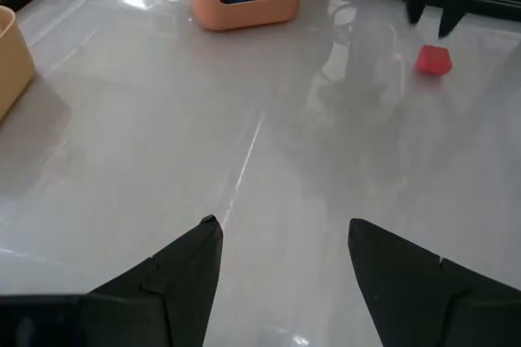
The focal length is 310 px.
(1) The small red cube: how wide? (in meters) A rough figure will do.
Solution: 0.04 metres
(2) I'd like the distance from the camera to the small red cube. (in meters) A rough figure will do.
Solution: 0.36 metres
